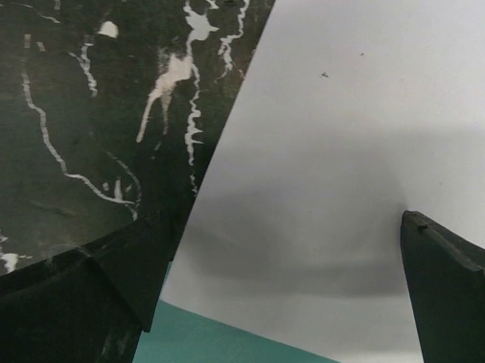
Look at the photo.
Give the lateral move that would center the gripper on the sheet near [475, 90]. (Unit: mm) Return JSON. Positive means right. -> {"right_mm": 69}
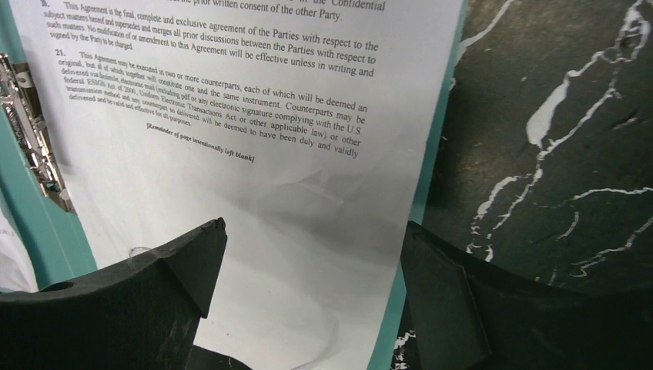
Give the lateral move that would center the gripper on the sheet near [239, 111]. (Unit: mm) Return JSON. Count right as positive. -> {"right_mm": -34}
